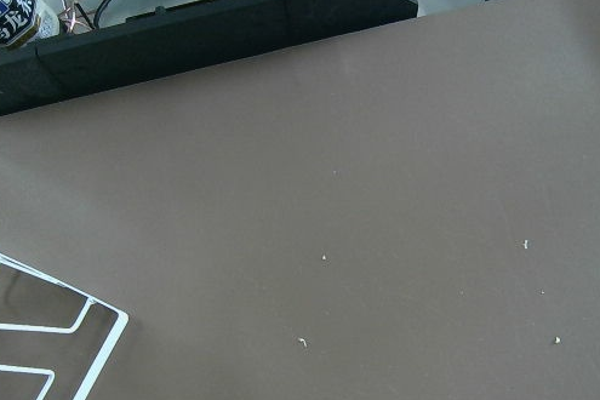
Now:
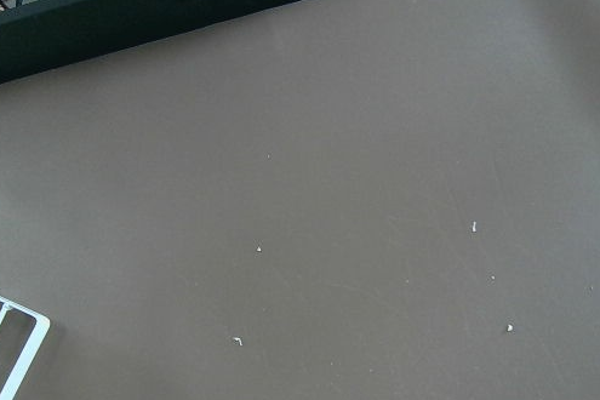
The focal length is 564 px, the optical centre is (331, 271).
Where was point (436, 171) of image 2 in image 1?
[491, 192]
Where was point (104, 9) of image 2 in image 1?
[191, 31]
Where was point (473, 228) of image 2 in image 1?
[524, 246]
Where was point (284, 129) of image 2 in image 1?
[349, 147]
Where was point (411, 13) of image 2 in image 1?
[470, 45]
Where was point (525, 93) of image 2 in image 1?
[575, 123]
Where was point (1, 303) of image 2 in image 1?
[85, 297]
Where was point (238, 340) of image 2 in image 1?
[302, 340]
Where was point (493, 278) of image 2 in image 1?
[543, 293]
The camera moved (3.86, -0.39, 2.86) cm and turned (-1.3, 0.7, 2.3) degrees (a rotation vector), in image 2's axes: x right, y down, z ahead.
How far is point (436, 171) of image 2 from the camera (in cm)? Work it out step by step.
Match in image 1: (491, 192)
Lens distortion: small
With the camera's turn undone = (491, 192) rotated by (1.3, -0.7, -2.3) degrees = (481, 173)
Shift in x = 481 - 436 = 45 px
Pixels from centre = 481 - 331 = 150 px
Depth = (focal length * move right - pixels from centre * move ahead) / shift = (564 * 3.86 - 150 * 2.86) / 45 = (2177.04 - 429) / 45 = 1748.04 / 45 = 38.8 cm
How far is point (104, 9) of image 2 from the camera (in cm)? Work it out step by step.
Match in image 1: (191, 31)
Lens distortion: small
With the camera's turn undone = (191, 31) rotated by (1.3, -0.7, -2.3) degrees = (172, 21)
Shift in x = 172 - 104 = 68 px
Pixels from centre = 172 - 331 = -159 px
Depth = (focal length * move right - pixels from centre * move ahead) / shift = (564 * 3.86 - (-159) * 2.86) / 68 = (2177.04 - (-454.74)) / 68 = 2631.78 / 68 = 38.7 cm
